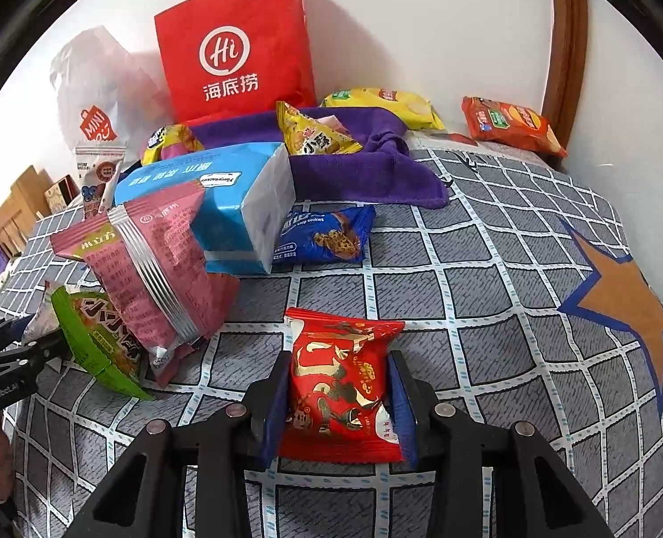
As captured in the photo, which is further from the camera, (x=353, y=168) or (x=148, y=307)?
(x=353, y=168)

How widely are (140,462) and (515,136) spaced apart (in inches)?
20.75

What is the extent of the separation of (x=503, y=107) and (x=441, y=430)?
0.513 meters

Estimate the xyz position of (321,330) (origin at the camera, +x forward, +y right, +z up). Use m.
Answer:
(0.107, -0.004, -0.024)

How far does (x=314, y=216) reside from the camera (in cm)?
17.3

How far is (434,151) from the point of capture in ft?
0.892

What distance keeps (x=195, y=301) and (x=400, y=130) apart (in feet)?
0.986

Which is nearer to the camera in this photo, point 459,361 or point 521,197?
point 459,361

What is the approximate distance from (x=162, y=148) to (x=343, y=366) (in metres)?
0.299

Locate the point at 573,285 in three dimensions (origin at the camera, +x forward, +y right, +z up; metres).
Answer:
(0.134, 0.168, -0.008)

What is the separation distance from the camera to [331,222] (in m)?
0.170

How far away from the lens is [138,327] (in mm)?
96

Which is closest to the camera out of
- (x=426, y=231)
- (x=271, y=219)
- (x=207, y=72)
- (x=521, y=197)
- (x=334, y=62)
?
(x=271, y=219)

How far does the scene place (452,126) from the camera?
1.308ft

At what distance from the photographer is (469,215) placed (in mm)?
187

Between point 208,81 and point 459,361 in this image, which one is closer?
point 459,361

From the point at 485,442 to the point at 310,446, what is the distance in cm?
6.2

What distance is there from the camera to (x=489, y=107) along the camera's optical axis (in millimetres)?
344

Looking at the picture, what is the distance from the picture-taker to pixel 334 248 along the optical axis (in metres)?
0.162

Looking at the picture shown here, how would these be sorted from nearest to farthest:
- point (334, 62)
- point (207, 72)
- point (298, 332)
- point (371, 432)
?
point (371, 432), point (298, 332), point (207, 72), point (334, 62)

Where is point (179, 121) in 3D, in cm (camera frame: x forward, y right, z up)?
(36.8, -26.0, 25.7)

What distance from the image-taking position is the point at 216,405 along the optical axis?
0.345 ft

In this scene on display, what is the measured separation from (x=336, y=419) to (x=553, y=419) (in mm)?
99
